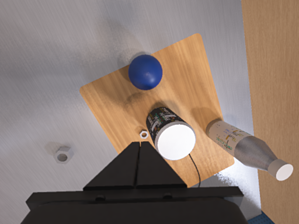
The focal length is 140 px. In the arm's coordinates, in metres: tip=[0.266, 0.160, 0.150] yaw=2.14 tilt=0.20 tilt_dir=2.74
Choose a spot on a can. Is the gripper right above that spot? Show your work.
Can: pixel (170, 133)
Where the gripper would land: (131, 103)
Offset right in the picture ~ 0.056 m
Offset up in the picture ~ -0.033 m
Picture right, in the arm's axes = (cos(yaw), sin(yaw)) = (cos(2.14), sin(2.14)) = (-0.539, 0.842)
Picture up, in the arm's axes = (-sin(yaw), cos(yaw)) = (-0.842, -0.539)
Move = offset right * picture right + offset up * picture up = 0.056 * (-0.539, 0.842) + (-0.033) * (-0.842, -0.539) = (-0.002, 0.065) m
Goal = tip + move = (0.266, 0.160) + (-0.002, 0.065) = (0.264, 0.225) m
Distance to move = sqrt((-0.002)**2 + 0.065**2) = 0.065 m
Lined up (within 0.02 m)? 0.065 >= 0.02, so no
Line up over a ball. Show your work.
Ball: pixel (145, 72)
Where the gripper would land: (131, 103)
Offset right in the picture ~ 0.025 m
Offset up in the picture ~ 0.065 m
Picture right, in the arm's axes = (cos(yaw), sin(yaw)) = (cos(2.14), sin(2.14)) = (-0.539, 0.842)
Picture up, in the arm's axes = (-sin(yaw), cos(yaw)) = (-0.842, -0.539)
Move = offset right * picture right + offset up * picture up = 0.025 * (-0.539, 0.842) + 0.065 * (-0.842, -0.539) = (-0.068, -0.014) m
Goal = tip + move = (0.266, 0.160) + (-0.068, -0.014) = (0.198, 0.146) m
Distance to move = sqrt((-0.068)**2 + (-0.014)**2) = 0.069 m
Lined up to begin with (within 0.02 m)? 0.069 >= 0.02, so no
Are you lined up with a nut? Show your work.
Nut: pixel (145, 135)
Where the gripper would land: (131, 103)
Offset right in the picture ~ 0.028 m
Offset up in the picture ~ -0.084 m
Picture right, in the arm's axes = (cos(yaw), sin(yaw)) = (cos(2.14), sin(2.14)) = (-0.539, 0.842)
Picture up, in the arm's axes = (-sin(yaw), cos(yaw)) = (-0.842, -0.539)
Move = offset right * picture right + offset up * picture up = 0.028 * (-0.539, 0.842) + (-0.084) * (-0.842, -0.539) = (0.056, 0.069) m
Goal = tip + move = (0.266, 0.160) + (0.056, 0.069) = (0.322, 0.229) m
Distance to move = sqrt(0.056**2 + 0.069**2) = 0.089 m
Lined up (within 0.02 m)? 0.089 >= 0.02, so no
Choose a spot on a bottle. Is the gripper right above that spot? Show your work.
Bottle: pixel (247, 148)
Where the gripper would land: (131, 103)
Offset right in the picture ~ 0.199 m
Offset up in the picture ~ -0.073 m
Picture right, in the arm's axes = (cos(yaw), sin(yaw)) = (cos(2.14), sin(2.14)) = (-0.539, 0.842)
Picture up, in the arm's axes = (-sin(yaw), cos(yaw)) = (-0.842, -0.539)
Move = offset right * picture right + offset up * picture up = 0.199 * (-0.539, 0.842) + (-0.073) * (-0.842, -0.539) = (-0.046, 0.207) m
Goal = tip + move = (0.266, 0.160) + (-0.046, 0.207) = (0.220, 0.367) m
Distance to move = sqrt((-0.046)**2 + 0.207**2) = 0.212 m
Lined up (within 0.02 m)? 0.212 >= 0.02, so no
